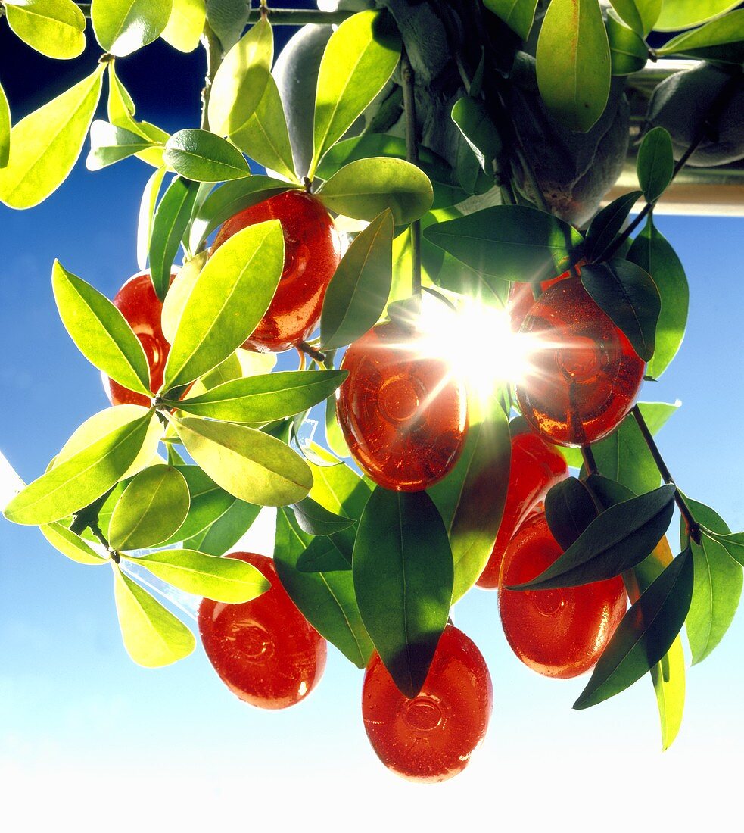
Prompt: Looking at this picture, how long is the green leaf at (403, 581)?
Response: 3.0 cm

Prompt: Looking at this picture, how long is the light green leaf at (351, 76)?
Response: 2.8 cm

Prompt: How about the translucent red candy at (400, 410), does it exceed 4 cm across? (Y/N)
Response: N

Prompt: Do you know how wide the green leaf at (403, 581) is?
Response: 1.4 cm

